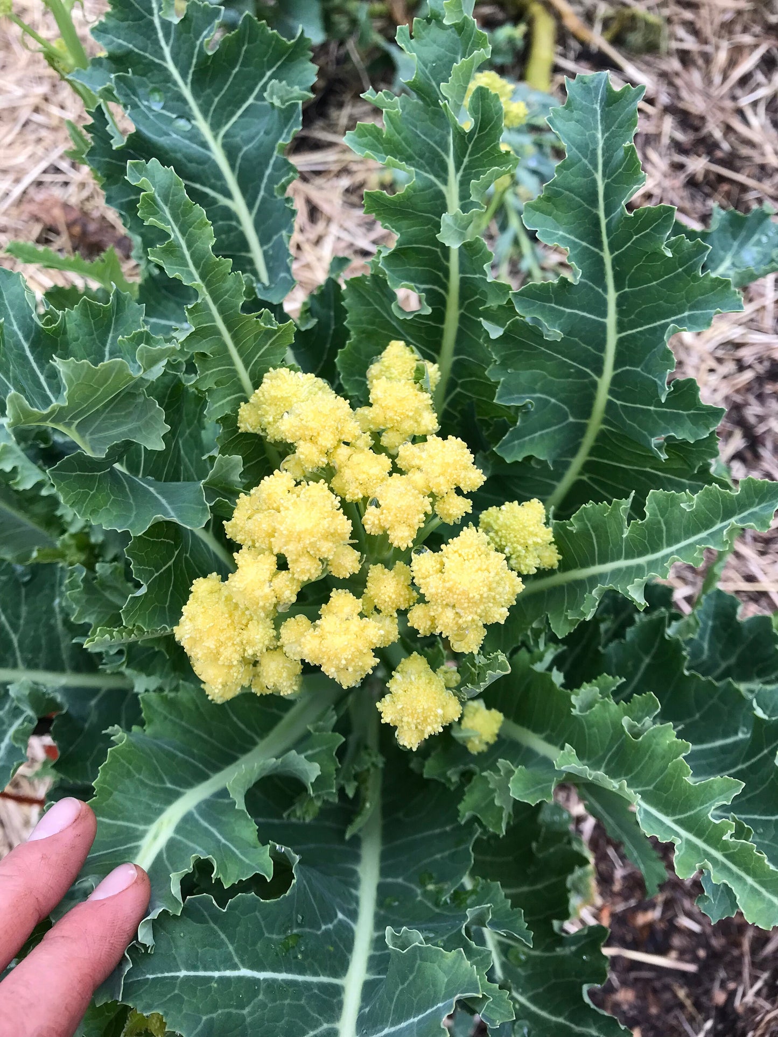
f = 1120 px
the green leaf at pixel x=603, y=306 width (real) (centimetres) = 6
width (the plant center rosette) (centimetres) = 9
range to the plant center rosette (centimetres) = 32
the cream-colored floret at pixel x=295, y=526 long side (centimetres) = 3
